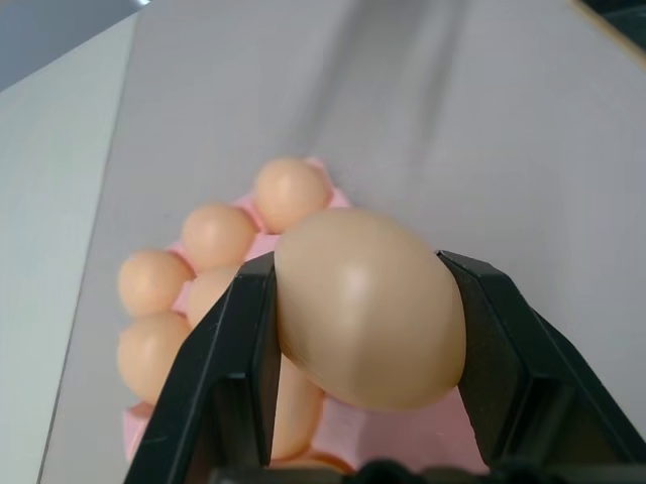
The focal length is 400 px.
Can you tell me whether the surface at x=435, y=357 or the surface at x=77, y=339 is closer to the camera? surface at x=435, y=357
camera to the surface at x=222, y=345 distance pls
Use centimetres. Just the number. 6.6
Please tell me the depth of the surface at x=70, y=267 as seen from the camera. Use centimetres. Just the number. 32.0
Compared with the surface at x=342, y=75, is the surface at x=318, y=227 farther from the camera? no
